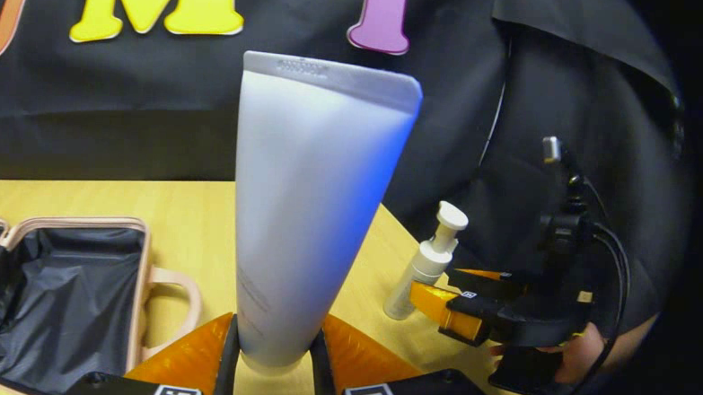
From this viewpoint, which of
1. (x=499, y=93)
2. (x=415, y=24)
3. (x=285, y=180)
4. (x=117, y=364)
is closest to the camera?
(x=285, y=180)

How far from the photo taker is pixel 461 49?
0.61 meters

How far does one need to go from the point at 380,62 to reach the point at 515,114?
43.0cm

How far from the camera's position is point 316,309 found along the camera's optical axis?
86mm

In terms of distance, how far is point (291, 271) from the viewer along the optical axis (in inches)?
2.82

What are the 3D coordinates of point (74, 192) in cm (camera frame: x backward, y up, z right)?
(-36.7, 0.8, -54.1)

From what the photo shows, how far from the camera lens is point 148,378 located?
0.191 feet

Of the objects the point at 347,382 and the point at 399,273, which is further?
the point at 399,273

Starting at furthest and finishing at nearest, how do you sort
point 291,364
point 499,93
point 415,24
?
point 499,93 → point 415,24 → point 291,364

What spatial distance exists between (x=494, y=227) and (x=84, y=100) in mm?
1039

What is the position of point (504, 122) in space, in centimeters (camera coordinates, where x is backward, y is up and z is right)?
(-72.6, 23.6, 46.2)

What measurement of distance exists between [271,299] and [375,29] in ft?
1.99

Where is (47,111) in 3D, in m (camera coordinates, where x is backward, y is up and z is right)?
(-0.285, 0.199, -0.576)

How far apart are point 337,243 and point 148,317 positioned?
1.024ft

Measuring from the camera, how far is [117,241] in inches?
10.89

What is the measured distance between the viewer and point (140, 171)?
46.2 cm

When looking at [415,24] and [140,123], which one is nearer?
[140,123]

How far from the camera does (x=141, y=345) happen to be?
19.8 cm

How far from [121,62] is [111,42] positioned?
0.05 meters

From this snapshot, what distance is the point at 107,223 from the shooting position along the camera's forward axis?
270 mm

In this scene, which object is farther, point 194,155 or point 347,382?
point 194,155

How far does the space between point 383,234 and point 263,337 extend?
0.46m

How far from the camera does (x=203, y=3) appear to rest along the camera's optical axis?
0.34 meters
